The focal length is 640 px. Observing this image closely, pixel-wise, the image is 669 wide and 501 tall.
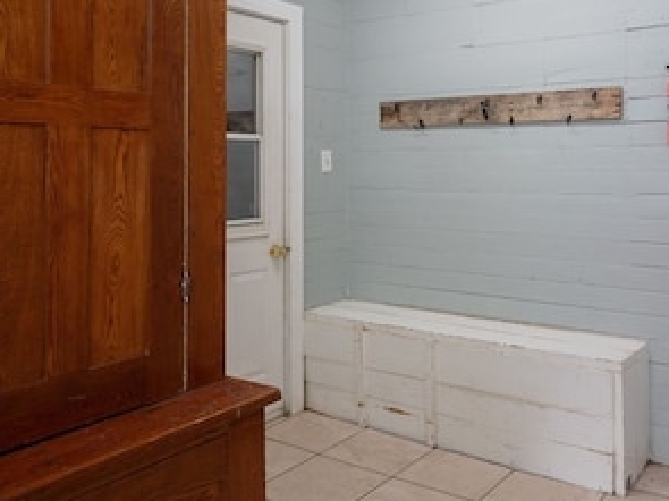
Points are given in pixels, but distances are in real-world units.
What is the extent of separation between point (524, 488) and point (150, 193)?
7.07ft

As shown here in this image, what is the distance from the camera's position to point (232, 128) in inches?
136

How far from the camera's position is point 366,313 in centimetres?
365

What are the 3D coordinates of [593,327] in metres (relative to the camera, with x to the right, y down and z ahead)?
(1.26, 0.38, 3.02)

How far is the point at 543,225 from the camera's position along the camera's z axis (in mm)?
3156

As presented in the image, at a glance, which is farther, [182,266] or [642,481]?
[642,481]

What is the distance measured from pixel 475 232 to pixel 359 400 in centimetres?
108

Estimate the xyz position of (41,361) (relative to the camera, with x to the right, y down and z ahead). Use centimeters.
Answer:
(-53, 19, 135)

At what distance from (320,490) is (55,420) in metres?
1.78

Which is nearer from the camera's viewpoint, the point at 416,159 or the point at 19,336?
the point at 19,336

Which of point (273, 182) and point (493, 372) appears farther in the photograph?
point (273, 182)

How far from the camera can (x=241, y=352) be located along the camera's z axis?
3.54 metres

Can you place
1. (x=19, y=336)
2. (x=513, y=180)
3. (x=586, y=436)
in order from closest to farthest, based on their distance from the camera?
(x=19, y=336) < (x=586, y=436) < (x=513, y=180)

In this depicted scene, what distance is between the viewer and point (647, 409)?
2.87m

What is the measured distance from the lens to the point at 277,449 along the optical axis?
338 cm

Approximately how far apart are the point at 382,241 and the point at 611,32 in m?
1.76

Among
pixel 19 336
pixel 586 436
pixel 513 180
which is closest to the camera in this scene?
pixel 19 336

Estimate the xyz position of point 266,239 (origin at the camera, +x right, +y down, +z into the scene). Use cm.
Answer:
(-34, -8, 360)

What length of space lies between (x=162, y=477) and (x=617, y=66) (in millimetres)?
2526

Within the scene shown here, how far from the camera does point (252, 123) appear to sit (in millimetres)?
3527

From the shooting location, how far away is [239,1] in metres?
3.24

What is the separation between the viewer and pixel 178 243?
1510 millimetres

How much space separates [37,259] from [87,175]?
0.59 ft
